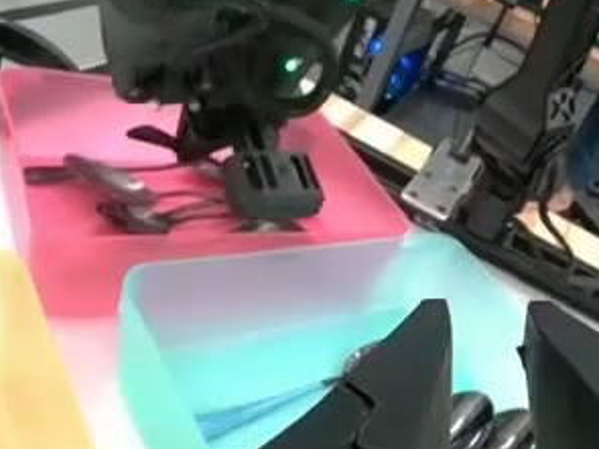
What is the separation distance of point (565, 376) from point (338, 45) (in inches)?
11.49

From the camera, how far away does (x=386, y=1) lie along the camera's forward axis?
100.40 inches

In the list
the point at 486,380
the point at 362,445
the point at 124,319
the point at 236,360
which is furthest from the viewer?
the point at 486,380

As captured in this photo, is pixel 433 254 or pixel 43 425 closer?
pixel 43 425

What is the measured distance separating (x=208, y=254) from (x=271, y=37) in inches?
5.39

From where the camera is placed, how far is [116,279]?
401 mm

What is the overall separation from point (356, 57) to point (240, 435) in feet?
7.521

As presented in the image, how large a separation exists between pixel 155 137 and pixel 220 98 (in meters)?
0.169

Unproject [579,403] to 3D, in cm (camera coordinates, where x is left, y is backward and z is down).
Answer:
(-3.2, -7.1, 2.1)

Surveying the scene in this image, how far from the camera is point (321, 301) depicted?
0.459 metres

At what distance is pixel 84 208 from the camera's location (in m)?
0.485

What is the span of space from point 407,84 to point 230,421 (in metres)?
2.367

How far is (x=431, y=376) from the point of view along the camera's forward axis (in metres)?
0.075

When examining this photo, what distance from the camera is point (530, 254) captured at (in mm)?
627

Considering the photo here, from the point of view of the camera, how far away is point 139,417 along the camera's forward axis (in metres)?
0.360

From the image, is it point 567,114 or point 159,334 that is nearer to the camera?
point 159,334

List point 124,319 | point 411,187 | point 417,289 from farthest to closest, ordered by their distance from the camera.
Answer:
point 411,187
point 417,289
point 124,319

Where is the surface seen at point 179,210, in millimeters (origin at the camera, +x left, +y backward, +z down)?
(85, -513, -11)

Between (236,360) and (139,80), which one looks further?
(236,360)

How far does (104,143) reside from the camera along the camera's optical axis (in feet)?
1.761

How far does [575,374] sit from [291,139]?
1.814 ft

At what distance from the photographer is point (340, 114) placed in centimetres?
77.5

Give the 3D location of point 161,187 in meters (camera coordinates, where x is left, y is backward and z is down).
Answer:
(0.101, -0.528, -0.028)
